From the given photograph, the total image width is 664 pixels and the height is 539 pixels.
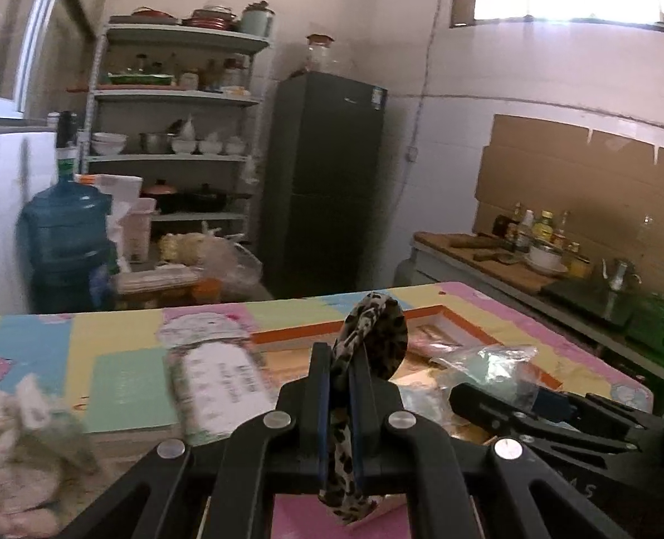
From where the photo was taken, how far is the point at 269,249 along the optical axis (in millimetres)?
2175

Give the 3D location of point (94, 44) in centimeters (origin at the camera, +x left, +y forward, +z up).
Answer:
(146.8, 136.1, 136.2)

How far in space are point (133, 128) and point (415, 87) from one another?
5.878 ft

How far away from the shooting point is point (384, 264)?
91.93 inches

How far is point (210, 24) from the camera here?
1.480 meters

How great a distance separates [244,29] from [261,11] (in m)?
0.143

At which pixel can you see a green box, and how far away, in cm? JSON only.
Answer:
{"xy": [127, 393], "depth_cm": 19.7}

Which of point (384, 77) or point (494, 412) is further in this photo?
point (384, 77)

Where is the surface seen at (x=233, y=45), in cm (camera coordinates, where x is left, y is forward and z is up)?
(60.4, 168.3, 134.8)

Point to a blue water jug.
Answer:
[63, 248]

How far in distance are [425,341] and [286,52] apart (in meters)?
2.299

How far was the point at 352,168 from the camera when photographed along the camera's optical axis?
201.6 cm

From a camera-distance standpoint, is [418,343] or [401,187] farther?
[401,187]

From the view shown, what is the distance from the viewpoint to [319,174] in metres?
1.934

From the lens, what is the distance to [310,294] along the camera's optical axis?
2.216 metres

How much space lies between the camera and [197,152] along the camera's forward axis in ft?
5.691

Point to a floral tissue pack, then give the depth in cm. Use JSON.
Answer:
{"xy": [222, 387], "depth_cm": 23.7}

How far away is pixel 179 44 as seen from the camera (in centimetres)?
160.4

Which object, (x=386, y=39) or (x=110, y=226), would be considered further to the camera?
(x=386, y=39)

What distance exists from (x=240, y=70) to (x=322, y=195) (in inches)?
39.49

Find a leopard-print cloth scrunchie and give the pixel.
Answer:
(372, 337)

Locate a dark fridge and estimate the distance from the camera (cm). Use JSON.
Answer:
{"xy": [322, 176], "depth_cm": 195.2}
